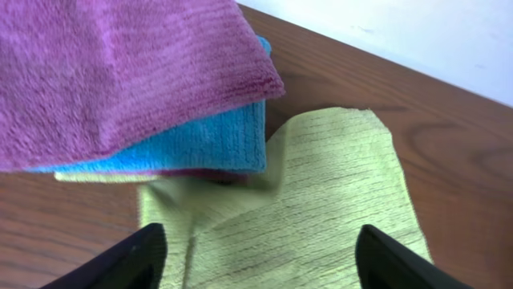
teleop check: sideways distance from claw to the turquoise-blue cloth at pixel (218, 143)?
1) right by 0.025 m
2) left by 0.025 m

2)

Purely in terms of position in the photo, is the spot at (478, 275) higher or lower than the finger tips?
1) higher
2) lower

2)

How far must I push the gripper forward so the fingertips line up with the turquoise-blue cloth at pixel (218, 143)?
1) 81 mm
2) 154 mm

1)

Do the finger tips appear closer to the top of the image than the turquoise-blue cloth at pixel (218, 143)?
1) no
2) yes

1)

